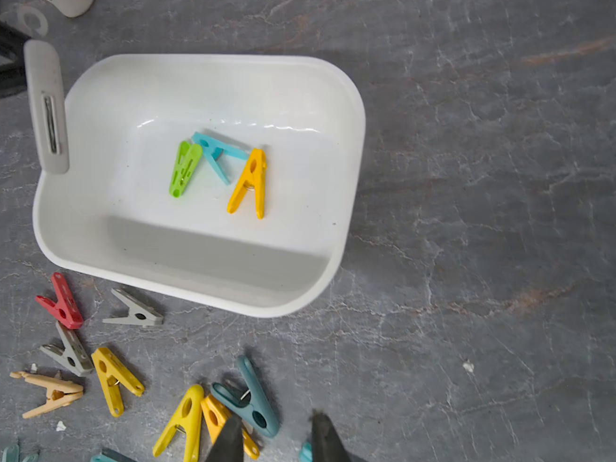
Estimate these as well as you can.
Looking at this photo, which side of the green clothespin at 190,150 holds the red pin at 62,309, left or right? left
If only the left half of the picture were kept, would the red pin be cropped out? no
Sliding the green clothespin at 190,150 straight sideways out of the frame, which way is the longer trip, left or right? right
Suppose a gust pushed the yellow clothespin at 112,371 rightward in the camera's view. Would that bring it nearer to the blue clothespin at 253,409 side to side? yes
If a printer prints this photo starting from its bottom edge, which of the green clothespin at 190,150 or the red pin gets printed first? the red pin
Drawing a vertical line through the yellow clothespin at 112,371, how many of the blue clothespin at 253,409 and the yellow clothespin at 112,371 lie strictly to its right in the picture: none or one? one
